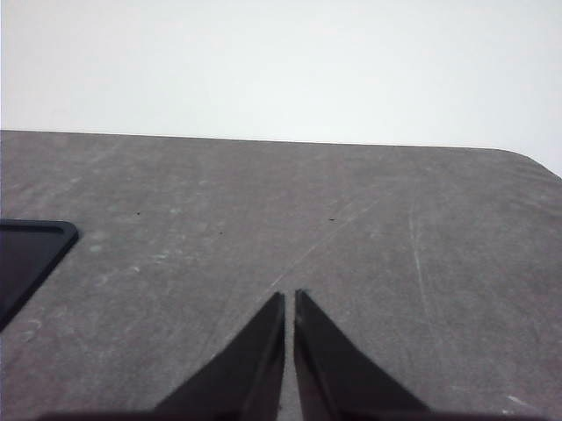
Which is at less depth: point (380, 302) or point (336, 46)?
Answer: Point (380, 302).
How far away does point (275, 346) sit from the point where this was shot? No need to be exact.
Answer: Approximately 9 centimeters.
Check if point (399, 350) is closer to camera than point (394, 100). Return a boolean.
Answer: True
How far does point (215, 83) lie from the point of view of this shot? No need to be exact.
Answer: Approximately 68 centimeters.
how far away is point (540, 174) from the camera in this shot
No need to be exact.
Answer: Approximately 64 centimeters.
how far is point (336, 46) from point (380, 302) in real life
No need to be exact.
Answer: Approximately 47 centimeters.
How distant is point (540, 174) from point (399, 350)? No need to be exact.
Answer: Approximately 50 centimeters.
